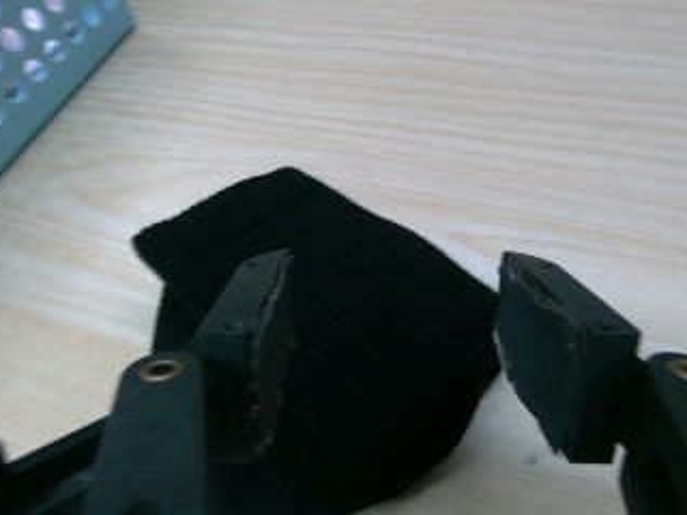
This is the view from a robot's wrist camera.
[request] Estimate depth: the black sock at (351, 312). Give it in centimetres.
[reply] 15 centimetres.
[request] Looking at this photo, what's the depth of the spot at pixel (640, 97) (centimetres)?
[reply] I'd estimate 20 centimetres.
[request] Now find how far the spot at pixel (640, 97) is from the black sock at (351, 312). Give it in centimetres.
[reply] It's about 16 centimetres.
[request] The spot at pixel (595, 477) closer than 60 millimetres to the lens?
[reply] No.
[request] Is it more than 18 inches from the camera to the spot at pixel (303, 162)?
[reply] No.
